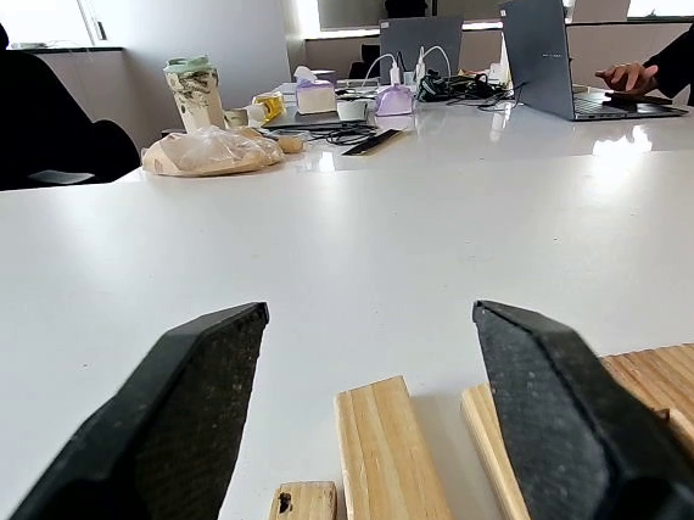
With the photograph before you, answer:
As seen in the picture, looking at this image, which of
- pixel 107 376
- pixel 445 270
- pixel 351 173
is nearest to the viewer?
pixel 107 376

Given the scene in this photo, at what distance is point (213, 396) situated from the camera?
0.231 feet

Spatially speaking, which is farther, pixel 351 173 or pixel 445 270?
pixel 351 173

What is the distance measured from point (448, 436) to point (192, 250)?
287mm

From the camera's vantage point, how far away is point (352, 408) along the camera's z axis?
6.06 inches

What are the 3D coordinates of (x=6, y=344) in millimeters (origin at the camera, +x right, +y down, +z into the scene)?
(-223, 55, 244)

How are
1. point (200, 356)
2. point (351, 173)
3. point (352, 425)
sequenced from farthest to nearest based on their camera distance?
point (351, 173) > point (352, 425) > point (200, 356)

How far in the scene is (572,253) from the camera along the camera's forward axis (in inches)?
12.16

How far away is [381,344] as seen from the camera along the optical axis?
0.734ft

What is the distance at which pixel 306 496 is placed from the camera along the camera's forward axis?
133mm

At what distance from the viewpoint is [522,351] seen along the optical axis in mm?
70

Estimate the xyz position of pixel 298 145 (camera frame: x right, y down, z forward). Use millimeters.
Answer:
(-91, -216, 721)

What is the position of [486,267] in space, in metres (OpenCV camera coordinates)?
(0.114, 0.006, 0.299)

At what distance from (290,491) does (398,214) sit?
316 millimetres

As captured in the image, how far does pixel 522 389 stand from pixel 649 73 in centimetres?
122.6

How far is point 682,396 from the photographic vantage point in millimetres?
147

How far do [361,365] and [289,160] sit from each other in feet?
1.762

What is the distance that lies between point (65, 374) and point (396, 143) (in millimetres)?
665

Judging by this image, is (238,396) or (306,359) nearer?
(238,396)

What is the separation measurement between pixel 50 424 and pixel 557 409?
23.1cm

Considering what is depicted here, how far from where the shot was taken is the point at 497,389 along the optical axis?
0.268ft

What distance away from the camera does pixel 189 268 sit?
32.6 centimetres

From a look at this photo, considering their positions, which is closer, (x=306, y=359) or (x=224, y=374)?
(x=224, y=374)
